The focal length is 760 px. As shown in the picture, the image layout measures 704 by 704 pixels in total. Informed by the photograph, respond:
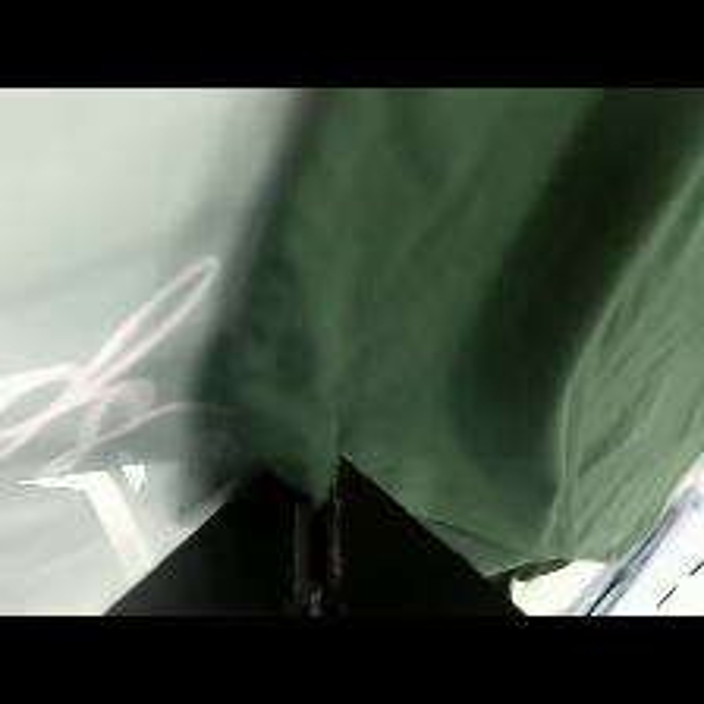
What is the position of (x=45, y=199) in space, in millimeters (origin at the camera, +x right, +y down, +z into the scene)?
(-38, -22, 103)

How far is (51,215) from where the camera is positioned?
0.343 feet

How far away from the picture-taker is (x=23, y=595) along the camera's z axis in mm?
144

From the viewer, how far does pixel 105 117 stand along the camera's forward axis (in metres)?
0.10

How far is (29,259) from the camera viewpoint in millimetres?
106

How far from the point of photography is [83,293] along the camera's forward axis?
0.12 m

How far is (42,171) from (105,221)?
1.3cm

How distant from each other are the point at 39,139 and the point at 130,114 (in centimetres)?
1.3

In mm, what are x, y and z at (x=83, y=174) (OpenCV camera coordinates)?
(-34, -26, 104)

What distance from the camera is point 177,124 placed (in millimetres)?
110

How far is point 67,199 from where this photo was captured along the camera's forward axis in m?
0.10

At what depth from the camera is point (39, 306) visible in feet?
0.36

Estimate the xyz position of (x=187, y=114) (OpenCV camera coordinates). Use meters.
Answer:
(-0.021, -0.036, 0.110)

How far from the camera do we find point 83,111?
0.10m
